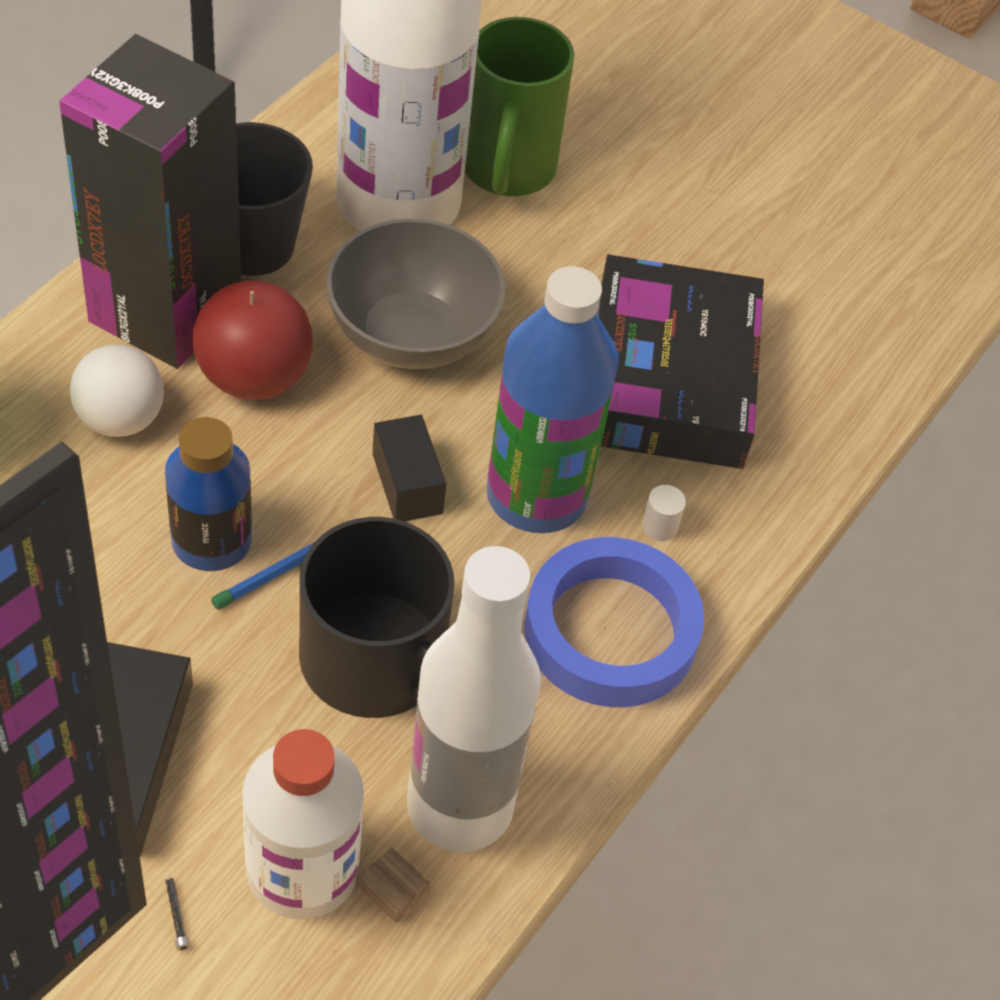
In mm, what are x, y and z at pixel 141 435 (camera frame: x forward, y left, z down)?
(1173, 224, -40)

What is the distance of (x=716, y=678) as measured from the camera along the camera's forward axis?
110.7 centimetres

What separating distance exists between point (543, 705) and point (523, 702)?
0.17 metres

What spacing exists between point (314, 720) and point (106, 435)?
0.790ft

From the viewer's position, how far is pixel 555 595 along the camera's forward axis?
1.12 m

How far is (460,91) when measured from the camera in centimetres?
120.2

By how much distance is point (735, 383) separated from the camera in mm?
1193

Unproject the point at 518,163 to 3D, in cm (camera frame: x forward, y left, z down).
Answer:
(130.0, -1.3, -23.3)

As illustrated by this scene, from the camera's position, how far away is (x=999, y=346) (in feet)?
7.75

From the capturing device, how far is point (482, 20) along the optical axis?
143.3cm

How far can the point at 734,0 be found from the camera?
1474 millimetres

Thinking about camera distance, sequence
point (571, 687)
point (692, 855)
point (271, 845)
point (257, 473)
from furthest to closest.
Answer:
1. point (692, 855)
2. point (257, 473)
3. point (571, 687)
4. point (271, 845)

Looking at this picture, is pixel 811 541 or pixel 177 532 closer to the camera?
pixel 177 532

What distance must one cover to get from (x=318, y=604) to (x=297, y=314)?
19.2cm

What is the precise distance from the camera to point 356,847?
3.178 ft

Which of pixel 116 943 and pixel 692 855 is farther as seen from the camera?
pixel 692 855

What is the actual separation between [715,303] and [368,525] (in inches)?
12.29
